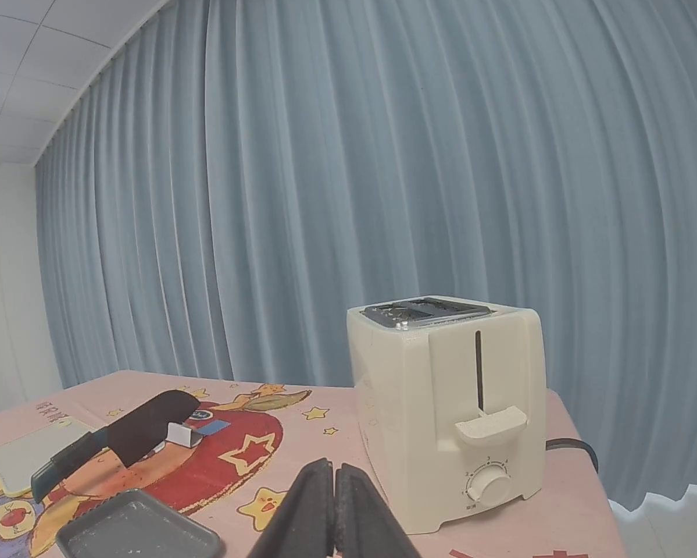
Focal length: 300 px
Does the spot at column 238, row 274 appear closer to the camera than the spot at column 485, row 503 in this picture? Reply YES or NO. NO
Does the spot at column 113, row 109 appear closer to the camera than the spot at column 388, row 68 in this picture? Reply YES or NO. NO
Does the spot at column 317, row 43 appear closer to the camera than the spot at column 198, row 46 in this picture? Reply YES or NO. YES
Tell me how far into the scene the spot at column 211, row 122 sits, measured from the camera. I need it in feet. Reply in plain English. 4.0 ft or so.
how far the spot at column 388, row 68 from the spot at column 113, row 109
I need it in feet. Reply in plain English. ~6.5 ft
